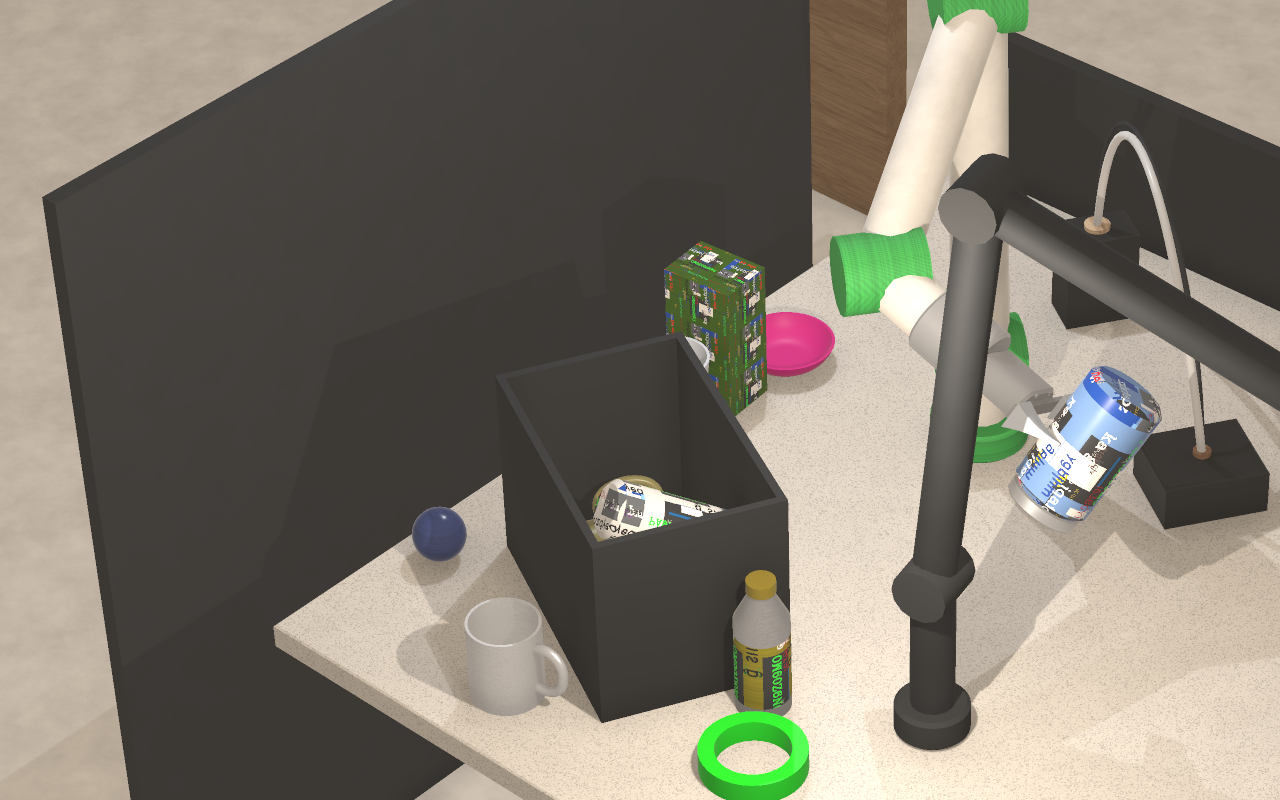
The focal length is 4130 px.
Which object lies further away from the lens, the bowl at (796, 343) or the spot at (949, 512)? bowl at (796, 343)
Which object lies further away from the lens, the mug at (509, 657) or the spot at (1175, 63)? spot at (1175, 63)
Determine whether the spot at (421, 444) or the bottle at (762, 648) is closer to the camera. bottle at (762, 648)
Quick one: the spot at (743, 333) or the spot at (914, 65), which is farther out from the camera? spot at (914, 65)
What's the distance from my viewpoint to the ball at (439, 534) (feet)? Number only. 13.9
